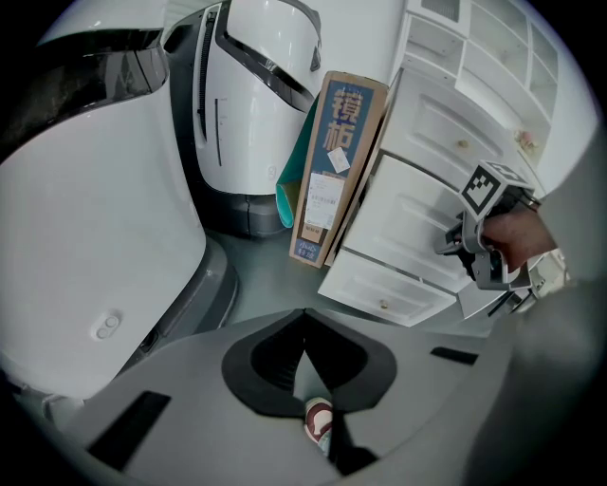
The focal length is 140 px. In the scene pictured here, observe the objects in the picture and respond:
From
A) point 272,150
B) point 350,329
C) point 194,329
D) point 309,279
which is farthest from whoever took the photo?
point 309,279

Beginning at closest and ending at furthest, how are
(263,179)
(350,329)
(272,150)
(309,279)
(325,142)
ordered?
(350,329)
(325,142)
(272,150)
(263,179)
(309,279)

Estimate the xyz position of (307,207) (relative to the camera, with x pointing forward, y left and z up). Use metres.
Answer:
(0.472, -0.013, 0.114)

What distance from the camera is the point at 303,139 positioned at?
368mm

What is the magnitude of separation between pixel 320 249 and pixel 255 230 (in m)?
0.30

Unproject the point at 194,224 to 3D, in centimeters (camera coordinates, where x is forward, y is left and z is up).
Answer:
(27.6, 24.4, 3.8)

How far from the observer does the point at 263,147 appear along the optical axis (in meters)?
0.43

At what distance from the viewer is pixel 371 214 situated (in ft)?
0.91

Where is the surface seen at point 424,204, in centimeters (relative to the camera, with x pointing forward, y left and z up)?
(22.0, -22.7, 6.9)

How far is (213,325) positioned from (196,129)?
64.9 cm

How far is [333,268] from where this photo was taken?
374mm

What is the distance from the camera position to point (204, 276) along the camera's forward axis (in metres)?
0.31

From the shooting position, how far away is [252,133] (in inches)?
15.29

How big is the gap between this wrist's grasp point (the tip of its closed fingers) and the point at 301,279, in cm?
50.1

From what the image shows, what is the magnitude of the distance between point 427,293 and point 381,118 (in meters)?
0.47

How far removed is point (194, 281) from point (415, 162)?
61.6 centimetres

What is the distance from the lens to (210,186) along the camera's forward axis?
0.51m

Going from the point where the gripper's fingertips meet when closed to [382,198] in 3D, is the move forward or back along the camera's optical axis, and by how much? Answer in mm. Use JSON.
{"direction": "forward", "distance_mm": 142}

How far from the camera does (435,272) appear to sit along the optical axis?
284 mm

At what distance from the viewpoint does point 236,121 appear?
355 millimetres

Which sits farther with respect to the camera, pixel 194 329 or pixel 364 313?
pixel 364 313

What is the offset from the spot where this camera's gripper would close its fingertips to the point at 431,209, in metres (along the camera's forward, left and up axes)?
(0.109, -0.235, 0.115)

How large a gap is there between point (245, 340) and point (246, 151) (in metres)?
0.53

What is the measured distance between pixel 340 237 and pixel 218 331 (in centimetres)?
50.8

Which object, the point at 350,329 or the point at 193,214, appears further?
the point at 193,214

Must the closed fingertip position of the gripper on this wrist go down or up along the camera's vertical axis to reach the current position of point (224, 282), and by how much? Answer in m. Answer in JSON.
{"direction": "down", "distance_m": 0.058}

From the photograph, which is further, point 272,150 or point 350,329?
point 272,150
